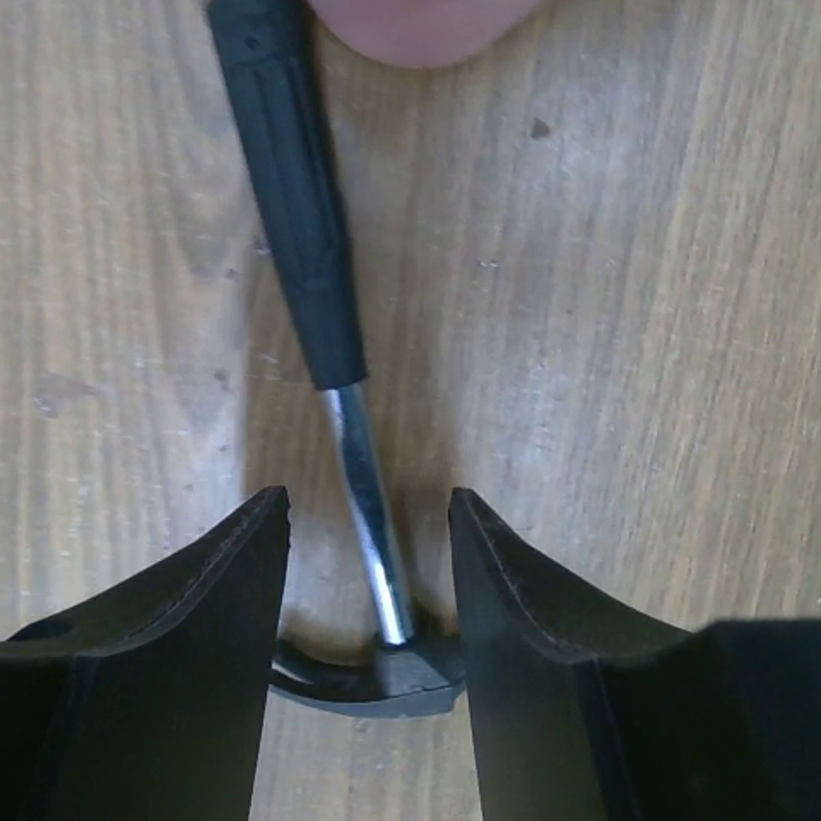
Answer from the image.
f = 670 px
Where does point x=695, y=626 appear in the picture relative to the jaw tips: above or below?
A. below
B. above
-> A
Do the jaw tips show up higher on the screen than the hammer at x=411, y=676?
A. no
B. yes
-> B
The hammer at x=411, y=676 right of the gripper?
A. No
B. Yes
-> B
